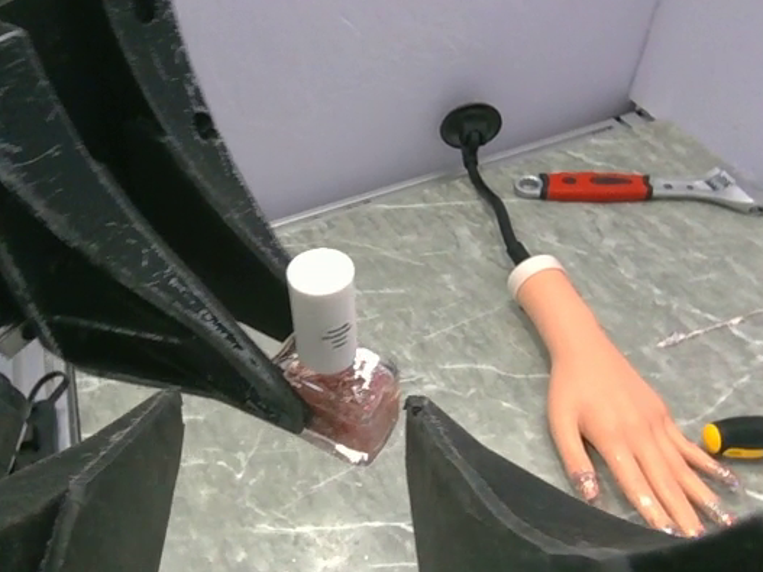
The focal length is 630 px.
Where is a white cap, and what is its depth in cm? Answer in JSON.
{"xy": [323, 267], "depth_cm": 14.8}
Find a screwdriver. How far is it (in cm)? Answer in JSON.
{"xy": [744, 436], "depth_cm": 43.4}
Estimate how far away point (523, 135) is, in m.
0.772
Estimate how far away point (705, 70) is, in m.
0.671
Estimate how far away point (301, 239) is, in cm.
67.0
